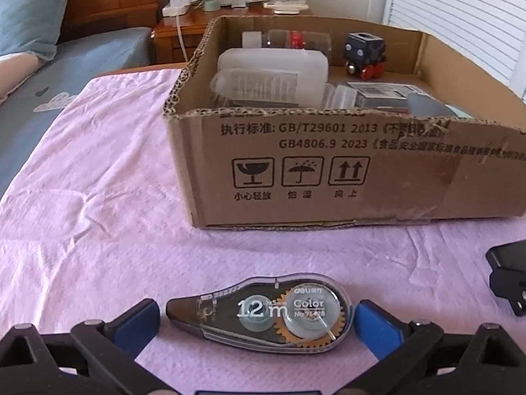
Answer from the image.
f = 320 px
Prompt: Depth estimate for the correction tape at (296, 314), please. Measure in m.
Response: 0.136 metres.

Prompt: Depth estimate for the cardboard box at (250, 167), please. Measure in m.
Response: 0.150 metres.

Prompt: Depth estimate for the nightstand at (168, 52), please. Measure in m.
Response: 0.747 metres.

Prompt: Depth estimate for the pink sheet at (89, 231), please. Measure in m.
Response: 0.183 metres.

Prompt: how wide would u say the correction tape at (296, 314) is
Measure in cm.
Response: 3.3 centimetres.

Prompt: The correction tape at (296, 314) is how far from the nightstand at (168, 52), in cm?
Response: 83.0 centimetres.

